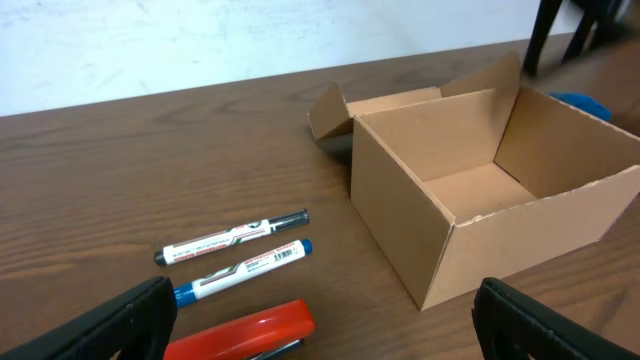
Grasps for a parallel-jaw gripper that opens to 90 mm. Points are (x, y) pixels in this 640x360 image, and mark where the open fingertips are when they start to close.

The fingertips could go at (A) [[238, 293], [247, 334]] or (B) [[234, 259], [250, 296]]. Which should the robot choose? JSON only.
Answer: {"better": "B", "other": "misses"}

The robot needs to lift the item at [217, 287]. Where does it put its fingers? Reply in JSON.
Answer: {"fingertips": [[245, 257], [257, 290]]}

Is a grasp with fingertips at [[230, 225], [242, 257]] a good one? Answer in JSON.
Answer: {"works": true}

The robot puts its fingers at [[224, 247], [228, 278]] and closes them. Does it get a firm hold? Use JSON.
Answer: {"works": false, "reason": "finger_hits_object"}

